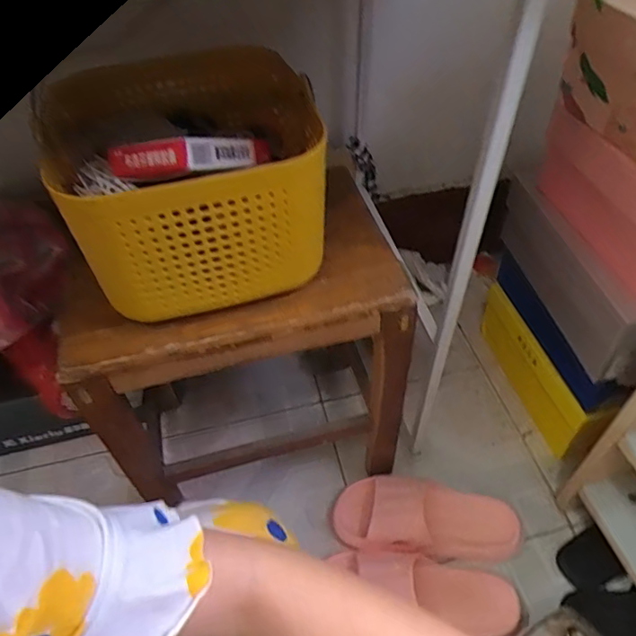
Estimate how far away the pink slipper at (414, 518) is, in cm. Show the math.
Edge pixels: (333, 506), (520, 533)
Physical span across the view ≈ 27.5 cm
Span in pixels = √((520 − 333)² + (533 − 506)²) = 189 px
Focal length ≈ 530 px
Distance from the camera = focal length × physical span / span in pixels = 530 × 27.5 / 189 = 77.1 cm
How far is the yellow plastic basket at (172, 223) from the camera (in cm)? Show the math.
Edge pixels: (42, 183), (325, 183)
Physical span across the view ≈ 28.1 cm
Span in pixels = 325 − 42 = 283 px
Distance from the camera = focal length × physical span / span in pixels = 530 × 28.1 / 283 = 52.6 cm
